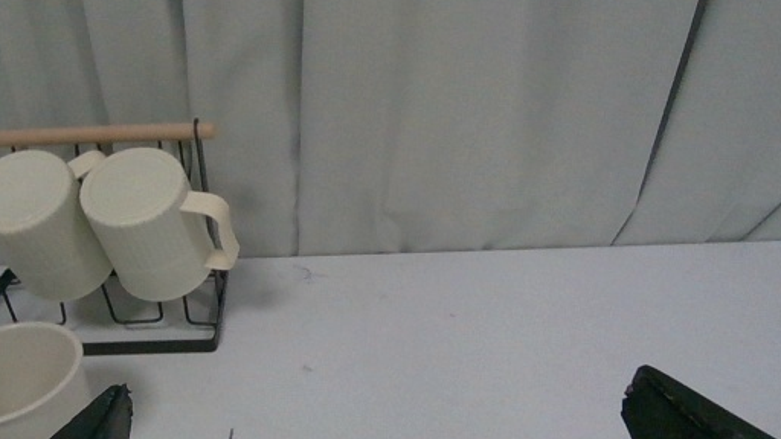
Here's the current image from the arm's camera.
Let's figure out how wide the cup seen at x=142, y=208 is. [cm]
Roughly 8 centimeters.

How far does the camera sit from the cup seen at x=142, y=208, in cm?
That's 41 centimeters.

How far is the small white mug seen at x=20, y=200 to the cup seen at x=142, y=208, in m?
0.09 meters or so.

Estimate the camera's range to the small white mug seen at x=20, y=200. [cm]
Roughly 42 centimeters from the viewpoint.

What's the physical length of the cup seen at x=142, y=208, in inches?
I make the cup seen at x=142, y=208 about 5 inches.

